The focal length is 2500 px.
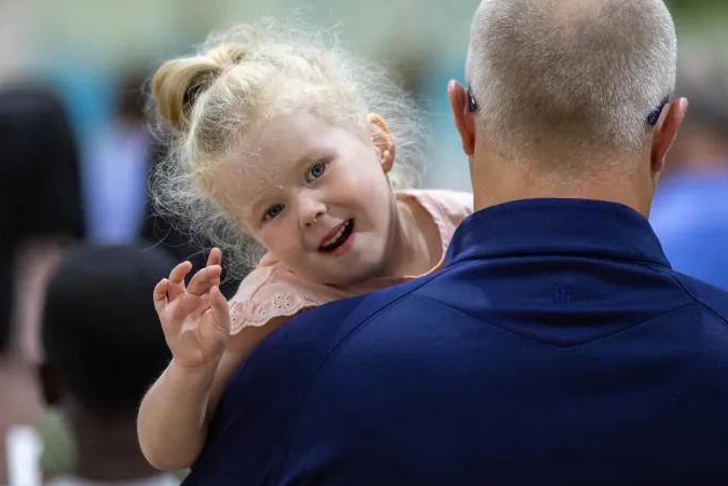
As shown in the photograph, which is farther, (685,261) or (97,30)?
(97,30)

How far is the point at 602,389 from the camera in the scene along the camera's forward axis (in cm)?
283

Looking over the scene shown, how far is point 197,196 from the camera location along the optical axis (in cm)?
406

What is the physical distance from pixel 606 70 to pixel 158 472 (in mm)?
2010

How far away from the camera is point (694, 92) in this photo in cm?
740

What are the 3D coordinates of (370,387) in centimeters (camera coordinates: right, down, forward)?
(1, 17, 290)

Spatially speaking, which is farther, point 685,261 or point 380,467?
point 685,261

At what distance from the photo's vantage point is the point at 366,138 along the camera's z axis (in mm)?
4097

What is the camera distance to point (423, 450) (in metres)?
2.85

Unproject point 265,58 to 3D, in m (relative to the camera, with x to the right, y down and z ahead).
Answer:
(-0.16, -0.30, 4.06)

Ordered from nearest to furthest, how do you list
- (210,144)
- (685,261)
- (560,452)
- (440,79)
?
1. (560,452)
2. (210,144)
3. (685,261)
4. (440,79)

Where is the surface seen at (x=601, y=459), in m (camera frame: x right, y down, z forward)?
(0.27, 0.24, 2.81)

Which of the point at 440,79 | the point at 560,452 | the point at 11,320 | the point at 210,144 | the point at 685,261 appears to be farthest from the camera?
the point at 440,79

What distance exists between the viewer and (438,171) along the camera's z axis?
1539 centimetres

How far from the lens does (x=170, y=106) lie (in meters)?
4.07

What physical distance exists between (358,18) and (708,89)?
449 inches

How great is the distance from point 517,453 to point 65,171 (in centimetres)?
722

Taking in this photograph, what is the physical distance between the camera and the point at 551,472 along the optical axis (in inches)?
111

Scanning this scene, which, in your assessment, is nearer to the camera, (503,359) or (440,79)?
(503,359)

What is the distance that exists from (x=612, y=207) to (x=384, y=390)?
37cm

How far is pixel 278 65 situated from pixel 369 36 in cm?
1465

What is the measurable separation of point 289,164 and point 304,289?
0.85ft

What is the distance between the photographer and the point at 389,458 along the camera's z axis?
285cm
